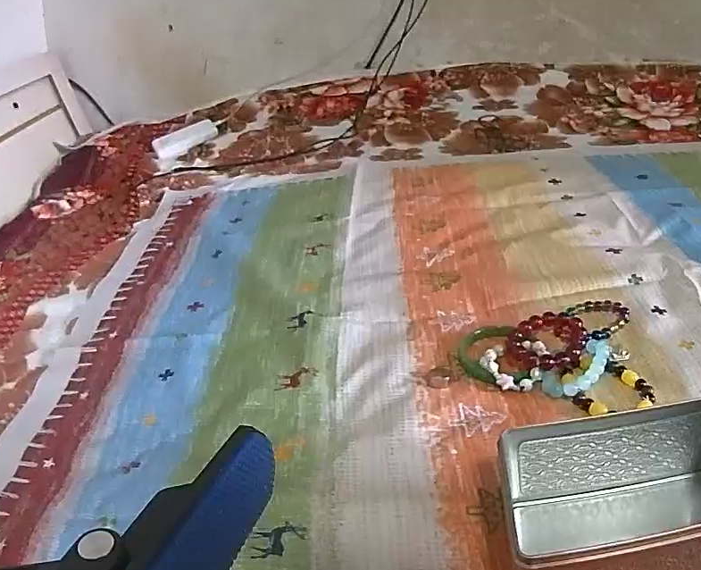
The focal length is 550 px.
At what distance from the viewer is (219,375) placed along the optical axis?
47.6cm

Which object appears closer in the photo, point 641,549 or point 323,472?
point 641,549

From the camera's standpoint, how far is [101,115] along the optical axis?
49.19 inches

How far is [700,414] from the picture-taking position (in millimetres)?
262

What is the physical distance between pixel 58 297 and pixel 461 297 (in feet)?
1.714

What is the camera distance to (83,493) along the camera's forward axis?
37.0cm

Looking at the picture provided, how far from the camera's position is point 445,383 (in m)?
0.426

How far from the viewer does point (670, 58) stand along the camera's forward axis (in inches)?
40.75

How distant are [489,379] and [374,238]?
285mm

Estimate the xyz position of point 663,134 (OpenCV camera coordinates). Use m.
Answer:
(0.565, -0.286, 0.868)

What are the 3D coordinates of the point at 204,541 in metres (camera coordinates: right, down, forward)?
(-0.028, 0.044, 0.087)

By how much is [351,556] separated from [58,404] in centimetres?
34.1

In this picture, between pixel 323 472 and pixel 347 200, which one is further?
pixel 347 200

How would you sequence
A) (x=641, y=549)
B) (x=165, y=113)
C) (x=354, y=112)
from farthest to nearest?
(x=165, y=113) > (x=354, y=112) > (x=641, y=549)

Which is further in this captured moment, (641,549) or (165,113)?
(165,113)

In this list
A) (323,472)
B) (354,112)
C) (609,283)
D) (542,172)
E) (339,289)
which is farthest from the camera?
(354,112)

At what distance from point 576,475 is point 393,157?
695 millimetres

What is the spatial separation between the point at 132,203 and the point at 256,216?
0.936 ft

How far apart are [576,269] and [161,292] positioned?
0.469 metres

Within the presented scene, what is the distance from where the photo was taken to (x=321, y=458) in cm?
37.1

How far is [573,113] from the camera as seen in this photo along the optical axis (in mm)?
956

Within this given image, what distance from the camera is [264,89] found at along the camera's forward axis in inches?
46.79

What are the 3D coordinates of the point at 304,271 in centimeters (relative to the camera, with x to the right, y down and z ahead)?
(-5.3, -1.5, 62.1)
